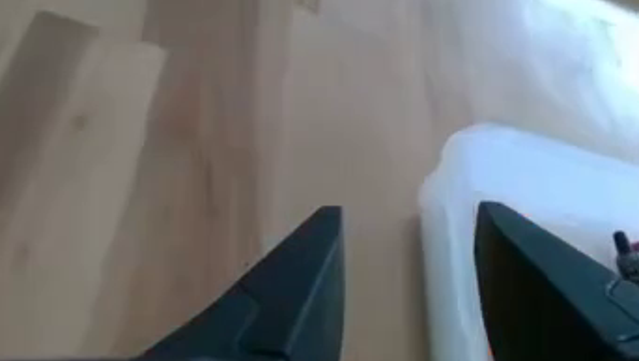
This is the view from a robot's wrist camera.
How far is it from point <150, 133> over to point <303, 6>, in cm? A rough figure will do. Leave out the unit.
10
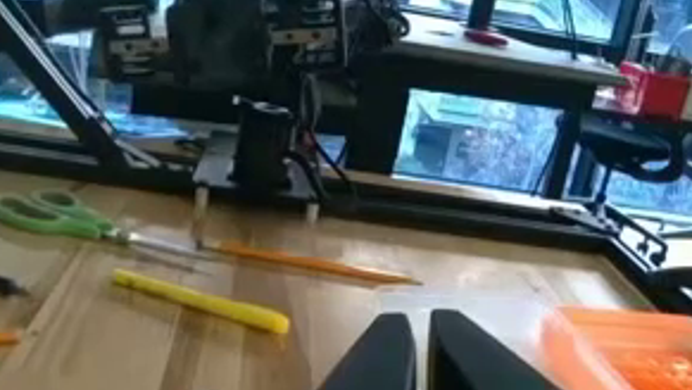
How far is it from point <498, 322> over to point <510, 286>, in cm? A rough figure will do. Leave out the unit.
9
